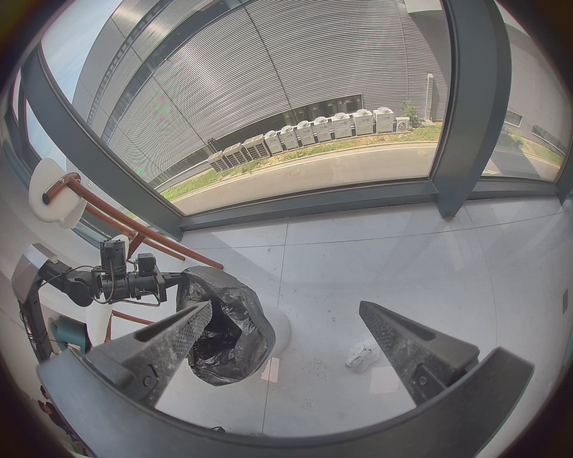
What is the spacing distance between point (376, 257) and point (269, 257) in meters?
0.413

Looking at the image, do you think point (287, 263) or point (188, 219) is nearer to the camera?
point (287, 263)

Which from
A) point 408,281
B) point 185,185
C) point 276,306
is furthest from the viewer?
point 185,185

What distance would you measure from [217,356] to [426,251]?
710mm

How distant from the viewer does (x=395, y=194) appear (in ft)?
1.665

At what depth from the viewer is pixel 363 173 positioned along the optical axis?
0.544m

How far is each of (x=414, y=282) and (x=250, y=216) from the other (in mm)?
712

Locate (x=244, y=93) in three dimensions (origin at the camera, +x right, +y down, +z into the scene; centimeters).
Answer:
(-11.9, -39.3, 34.8)

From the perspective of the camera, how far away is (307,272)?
1.800 feet

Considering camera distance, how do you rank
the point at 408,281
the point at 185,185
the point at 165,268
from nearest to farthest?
the point at 408,281
the point at 185,185
the point at 165,268

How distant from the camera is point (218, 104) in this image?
14.75 inches

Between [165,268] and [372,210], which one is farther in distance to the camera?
[165,268]

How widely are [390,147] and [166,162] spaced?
0.931 m

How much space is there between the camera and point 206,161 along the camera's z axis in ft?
1.883

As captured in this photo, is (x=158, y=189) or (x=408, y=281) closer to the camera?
(x=408, y=281)

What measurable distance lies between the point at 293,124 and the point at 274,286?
566 mm

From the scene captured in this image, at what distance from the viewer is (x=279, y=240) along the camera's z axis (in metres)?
0.664

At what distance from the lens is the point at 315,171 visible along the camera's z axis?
0.578 meters

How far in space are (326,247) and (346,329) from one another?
29.1cm

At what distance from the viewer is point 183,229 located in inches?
37.46

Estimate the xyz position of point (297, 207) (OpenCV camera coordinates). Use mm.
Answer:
(47, -91, 643)

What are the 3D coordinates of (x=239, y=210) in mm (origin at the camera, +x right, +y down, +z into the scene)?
(-239, -96, 768)

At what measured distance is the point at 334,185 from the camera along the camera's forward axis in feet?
2.031
